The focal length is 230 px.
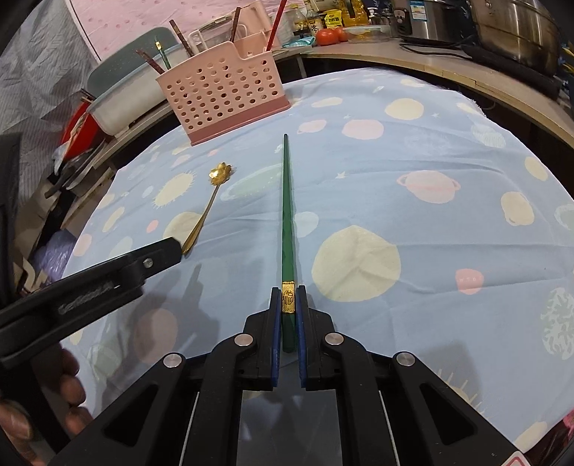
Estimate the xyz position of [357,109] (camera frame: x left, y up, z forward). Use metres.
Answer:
(-0.094, 0.166, 0.266)

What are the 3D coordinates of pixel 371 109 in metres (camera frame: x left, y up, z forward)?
(-0.109, 0.162, 0.256)

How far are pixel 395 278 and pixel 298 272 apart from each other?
0.190 ft

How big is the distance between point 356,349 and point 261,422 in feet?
0.225

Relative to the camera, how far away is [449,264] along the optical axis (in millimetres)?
110

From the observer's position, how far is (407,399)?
0.045 m

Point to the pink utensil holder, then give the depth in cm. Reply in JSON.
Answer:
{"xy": [221, 96], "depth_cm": 30.6}

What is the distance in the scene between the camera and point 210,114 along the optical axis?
325mm

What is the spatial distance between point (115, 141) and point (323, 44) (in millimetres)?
844

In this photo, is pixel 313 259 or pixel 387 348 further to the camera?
pixel 313 259

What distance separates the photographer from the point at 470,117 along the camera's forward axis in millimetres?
195

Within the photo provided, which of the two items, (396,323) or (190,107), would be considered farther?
(190,107)

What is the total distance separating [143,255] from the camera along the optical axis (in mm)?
114

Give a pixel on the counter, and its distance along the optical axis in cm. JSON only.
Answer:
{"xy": [418, 226], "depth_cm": 13.3}

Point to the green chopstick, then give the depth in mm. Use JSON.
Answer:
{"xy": [287, 219], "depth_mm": 165}

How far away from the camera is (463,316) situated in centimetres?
8.9

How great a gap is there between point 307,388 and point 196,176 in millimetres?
269

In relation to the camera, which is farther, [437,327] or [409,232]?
[409,232]

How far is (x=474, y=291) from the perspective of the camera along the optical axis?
0.308 ft

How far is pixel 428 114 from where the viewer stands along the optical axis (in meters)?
0.214
